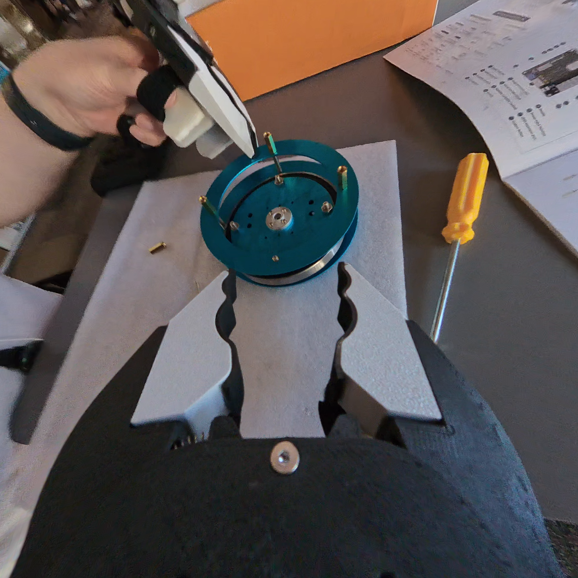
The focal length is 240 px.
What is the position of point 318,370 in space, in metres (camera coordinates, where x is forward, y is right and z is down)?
(0.155, 0.019, 0.052)

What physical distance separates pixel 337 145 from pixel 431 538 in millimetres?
263

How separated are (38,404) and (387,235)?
1.057 ft

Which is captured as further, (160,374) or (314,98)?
(314,98)

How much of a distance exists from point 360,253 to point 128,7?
0.261 metres

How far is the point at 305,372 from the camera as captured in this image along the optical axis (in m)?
0.156

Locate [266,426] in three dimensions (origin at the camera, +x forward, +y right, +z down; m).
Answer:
(0.150, -0.014, 0.085)

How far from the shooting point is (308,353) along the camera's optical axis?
0.161m

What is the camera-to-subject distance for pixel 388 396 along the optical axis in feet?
0.217

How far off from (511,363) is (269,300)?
5.85 inches

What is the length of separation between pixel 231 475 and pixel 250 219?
169mm

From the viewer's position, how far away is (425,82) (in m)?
0.214

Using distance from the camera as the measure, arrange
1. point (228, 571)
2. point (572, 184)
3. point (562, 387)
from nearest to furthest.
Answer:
point (228, 571) → point (562, 387) → point (572, 184)

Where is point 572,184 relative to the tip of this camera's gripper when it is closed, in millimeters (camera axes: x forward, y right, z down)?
(1, 182, -53)

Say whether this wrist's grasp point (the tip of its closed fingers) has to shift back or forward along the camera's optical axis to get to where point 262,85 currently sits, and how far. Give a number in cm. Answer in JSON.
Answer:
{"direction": "forward", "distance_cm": 13.8}

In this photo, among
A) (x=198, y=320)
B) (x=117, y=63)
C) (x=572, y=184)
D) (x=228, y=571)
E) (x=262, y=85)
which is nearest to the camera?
(x=228, y=571)

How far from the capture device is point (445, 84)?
0.202 metres

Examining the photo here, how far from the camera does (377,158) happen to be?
209 mm

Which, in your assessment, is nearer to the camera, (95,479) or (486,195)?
(95,479)

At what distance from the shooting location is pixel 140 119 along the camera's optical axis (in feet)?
0.723

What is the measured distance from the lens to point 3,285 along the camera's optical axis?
0.255m

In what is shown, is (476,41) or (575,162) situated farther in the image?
(476,41)

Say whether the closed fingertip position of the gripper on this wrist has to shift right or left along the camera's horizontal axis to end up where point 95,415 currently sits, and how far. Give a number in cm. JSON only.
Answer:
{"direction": "left", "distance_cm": 4.8}

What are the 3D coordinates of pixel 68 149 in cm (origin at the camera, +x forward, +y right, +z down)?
(25.5, -23.1, -14.7)

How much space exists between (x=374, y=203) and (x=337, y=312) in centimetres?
9.4

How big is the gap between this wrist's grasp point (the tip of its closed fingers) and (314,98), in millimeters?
233

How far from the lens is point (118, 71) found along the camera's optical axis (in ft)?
0.629
